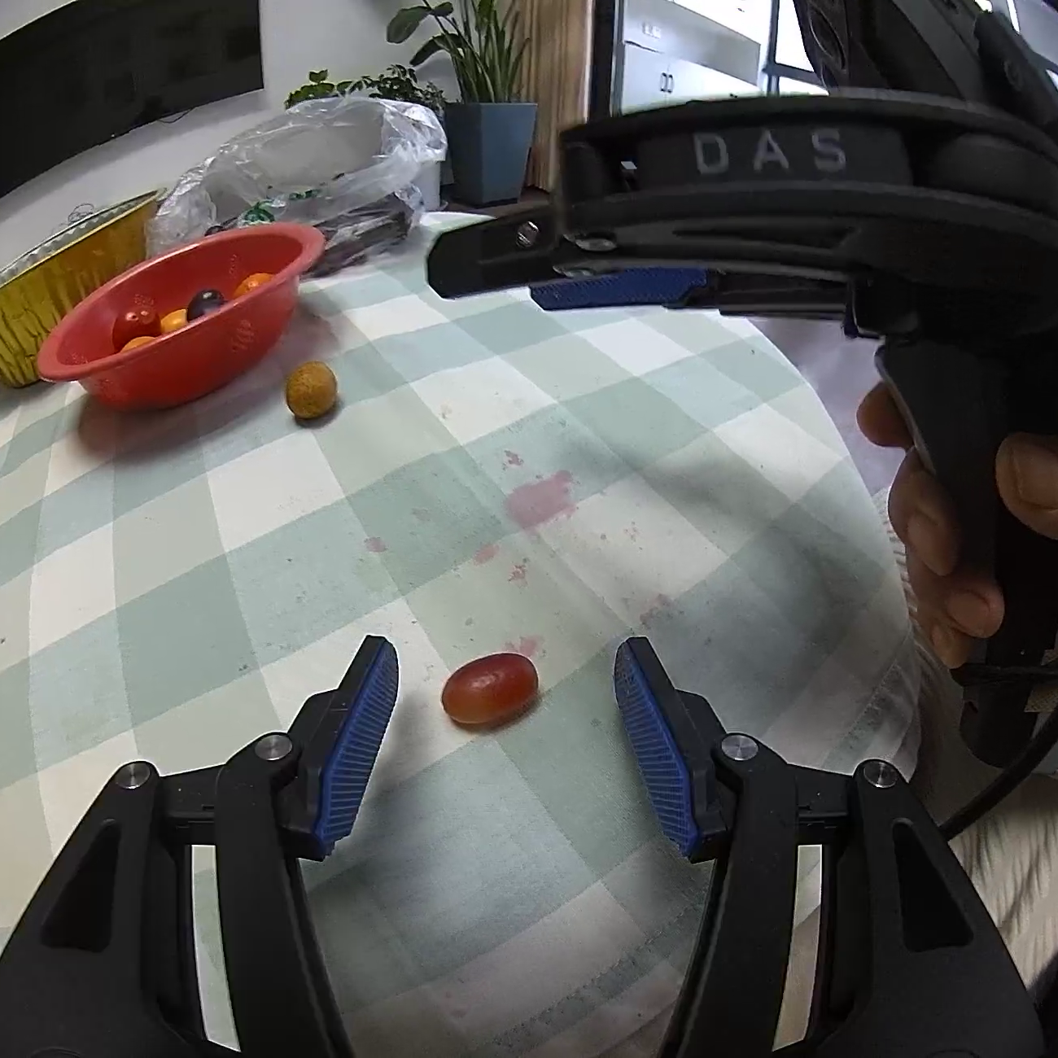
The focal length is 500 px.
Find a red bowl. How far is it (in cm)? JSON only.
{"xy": [179, 383], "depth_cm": 21.5}
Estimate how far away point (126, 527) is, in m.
0.18
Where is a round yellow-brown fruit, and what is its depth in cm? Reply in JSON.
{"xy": [311, 389], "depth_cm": 21.2}
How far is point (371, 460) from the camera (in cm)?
20.7
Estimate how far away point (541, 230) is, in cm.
9.5
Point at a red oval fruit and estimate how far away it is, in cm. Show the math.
Pixel: (490, 690)
Edges: (443, 708), (538, 676)
Apparent size = sqrt((538 - 443)^2 + (708 - 676)^2) = 100 px
Actual size ≈ 2.7 cm
Depth = focal length * actual size / apparent size = 500 * 2.7 / 100 = 13.5 cm
